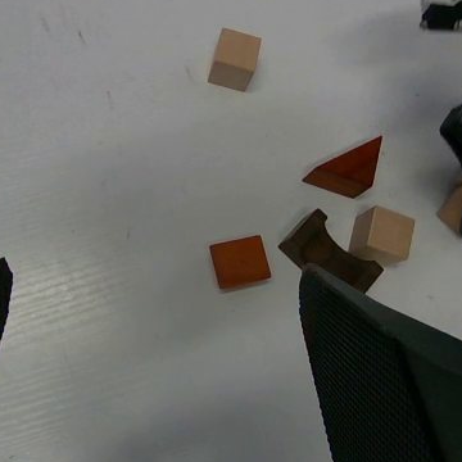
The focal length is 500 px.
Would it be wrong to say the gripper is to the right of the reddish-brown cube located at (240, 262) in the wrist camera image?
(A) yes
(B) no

A

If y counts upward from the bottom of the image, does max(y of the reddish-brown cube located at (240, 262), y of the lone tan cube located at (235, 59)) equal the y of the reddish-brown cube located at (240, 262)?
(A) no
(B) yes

A

